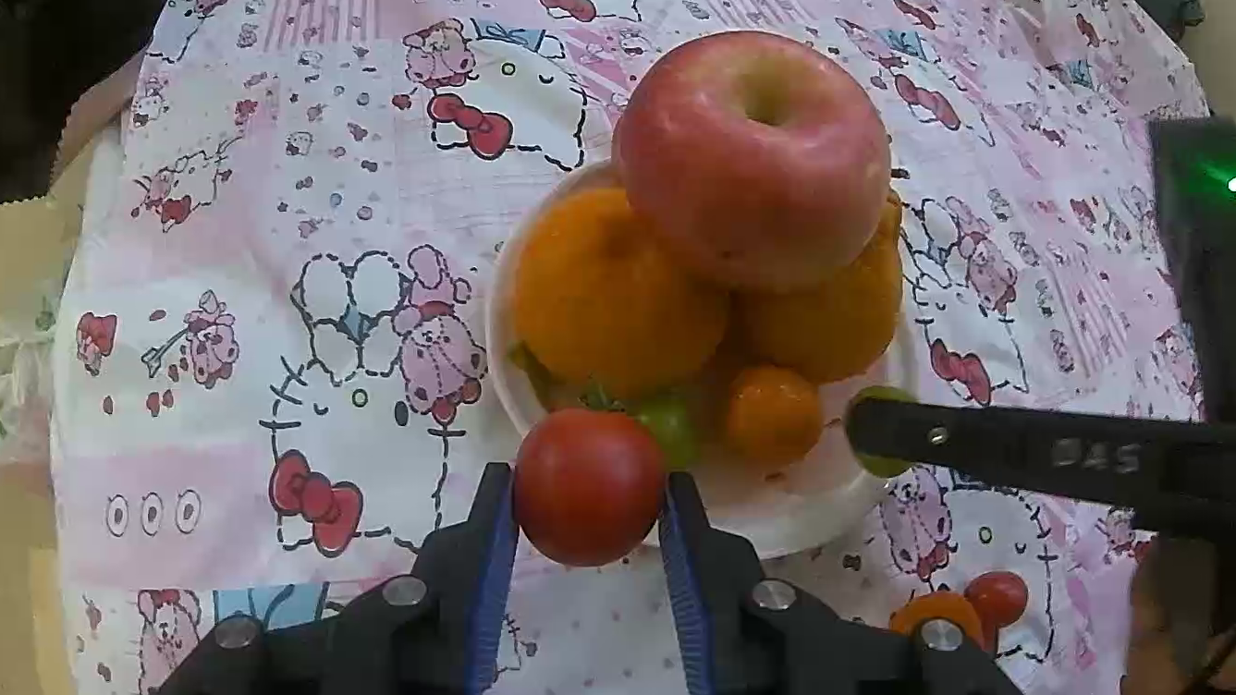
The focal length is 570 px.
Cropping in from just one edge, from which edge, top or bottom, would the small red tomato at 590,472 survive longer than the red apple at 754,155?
top

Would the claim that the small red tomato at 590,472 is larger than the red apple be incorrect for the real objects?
yes

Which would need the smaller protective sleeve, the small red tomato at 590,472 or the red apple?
the small red tomato

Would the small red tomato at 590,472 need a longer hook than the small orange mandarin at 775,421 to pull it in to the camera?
no

